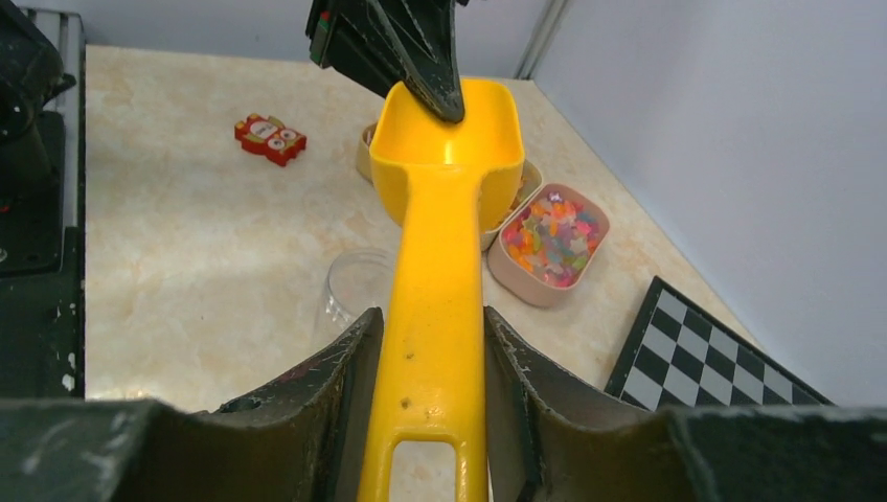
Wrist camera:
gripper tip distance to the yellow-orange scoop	56 mm
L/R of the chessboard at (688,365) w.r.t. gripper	right
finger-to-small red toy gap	435 mm
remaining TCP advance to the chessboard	142 mm
